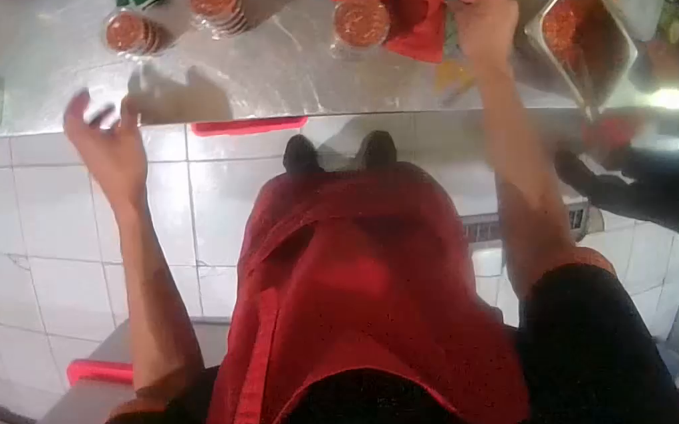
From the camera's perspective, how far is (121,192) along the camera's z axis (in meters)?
0.40

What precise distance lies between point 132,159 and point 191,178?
3.511 feet

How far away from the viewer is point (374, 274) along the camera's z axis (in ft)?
1.23

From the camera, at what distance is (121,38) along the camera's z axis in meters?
0.42

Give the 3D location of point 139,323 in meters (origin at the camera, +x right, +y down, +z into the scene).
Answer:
(-0.208, 0.128, 0.397)

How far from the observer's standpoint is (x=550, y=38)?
0.51 meters

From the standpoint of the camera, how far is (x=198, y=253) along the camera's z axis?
4.860ft

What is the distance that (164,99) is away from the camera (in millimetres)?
518

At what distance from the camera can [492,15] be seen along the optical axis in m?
0.43

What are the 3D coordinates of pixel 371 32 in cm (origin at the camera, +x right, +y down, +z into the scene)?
(3.8, -18.2, 39.7)

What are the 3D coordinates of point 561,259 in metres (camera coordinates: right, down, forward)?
(0.212, 0.052, 0.351)

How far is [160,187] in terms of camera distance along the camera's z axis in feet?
4.74

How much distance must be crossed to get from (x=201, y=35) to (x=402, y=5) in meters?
0.28

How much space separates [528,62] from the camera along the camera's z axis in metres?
0.56
